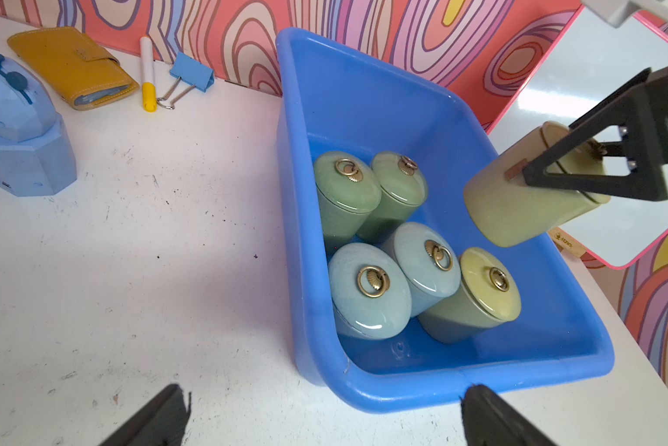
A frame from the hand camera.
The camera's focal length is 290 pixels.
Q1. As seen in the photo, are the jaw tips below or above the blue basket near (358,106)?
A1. Below

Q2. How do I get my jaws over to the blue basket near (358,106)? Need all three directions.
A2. Right: 5.3 centimetres, then up: 5.2 centimetres, then forward: 41.0 centimetres

